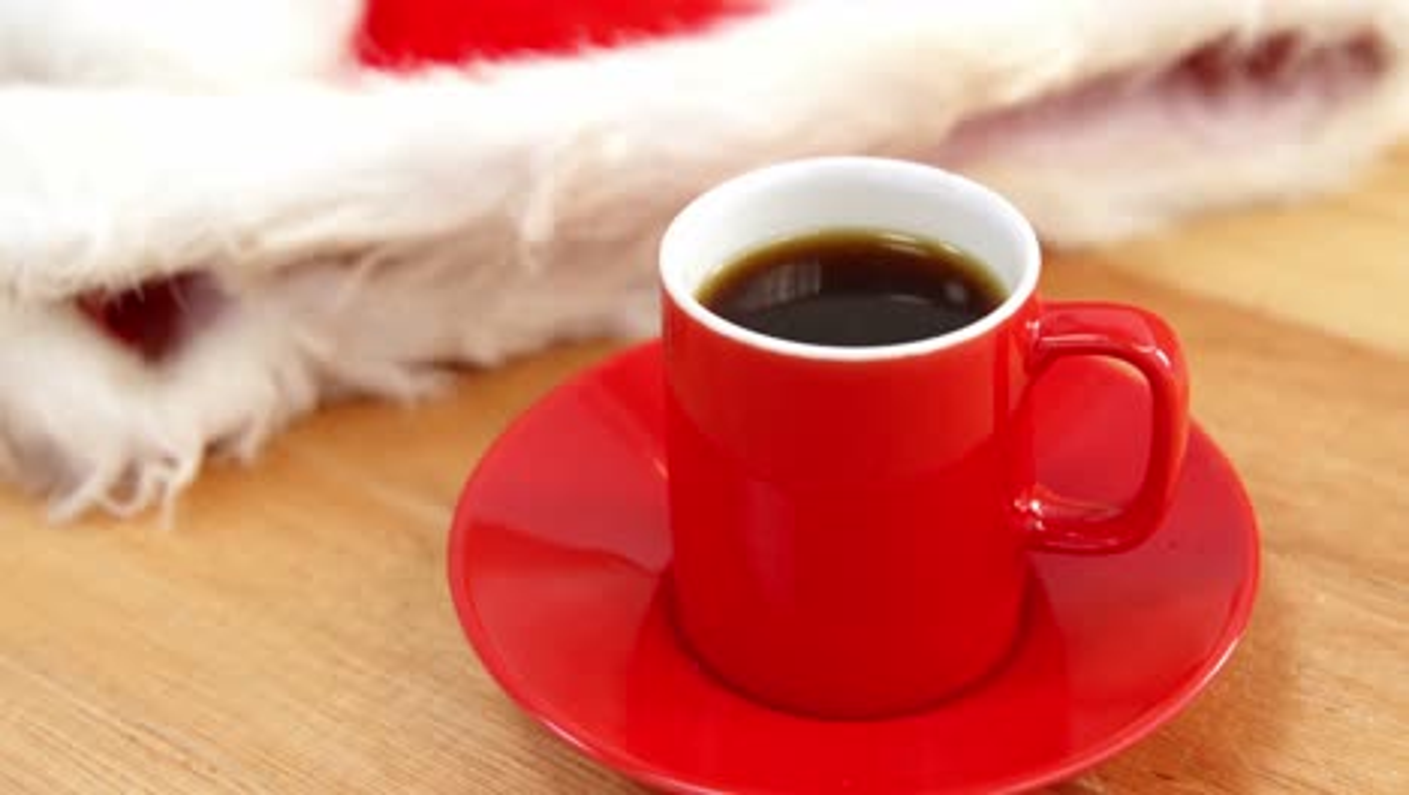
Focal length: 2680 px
Depth reading at the cup rim at (847, 164)? Measure in millimetres.
452 millimeters

What's the depth of the red coffee cup in this frame? Measure in millimetres.
417 millimeters

Give me the depth of the coffee cup handle. Measure in millimetres.
434 millimeters

